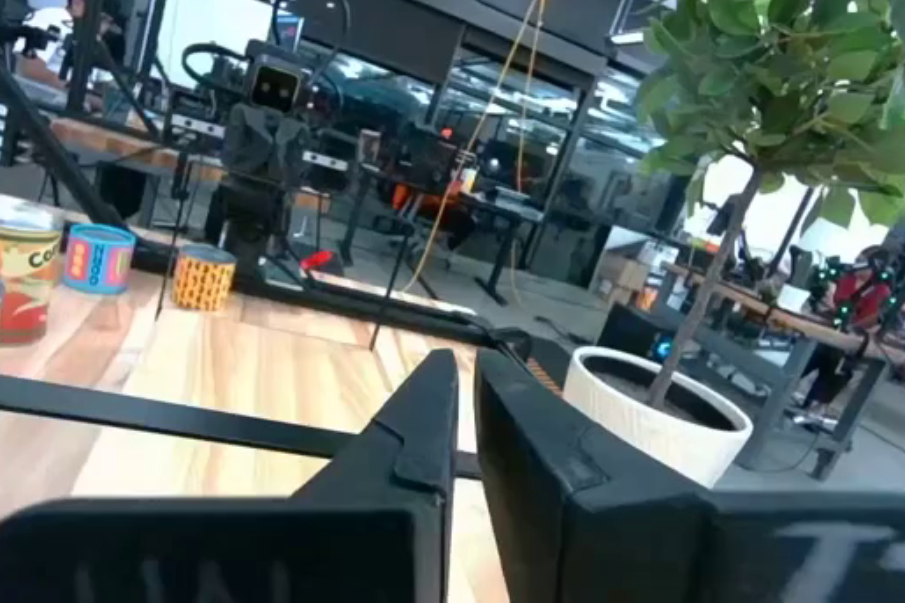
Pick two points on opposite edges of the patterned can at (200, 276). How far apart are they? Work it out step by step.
Actual size ≈ 5.5 cm
Edges: (176, 271), (229, 284)
Size in the image = √((229 − 176)² + (284 − 271)²) = 55 px
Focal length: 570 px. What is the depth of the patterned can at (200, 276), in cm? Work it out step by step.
Depth = focal length × actual size ÷ size in the image = 570 × 5.5 ÷ 55 = 57.0 cm
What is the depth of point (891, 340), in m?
2.932
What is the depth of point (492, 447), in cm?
8.6
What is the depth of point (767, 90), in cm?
35.3
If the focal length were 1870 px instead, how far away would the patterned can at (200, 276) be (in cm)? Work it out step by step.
Depth = focal length × actual size ÷ size in the image = 1870 × 5.5 ÷ 55 = 187.0 cm
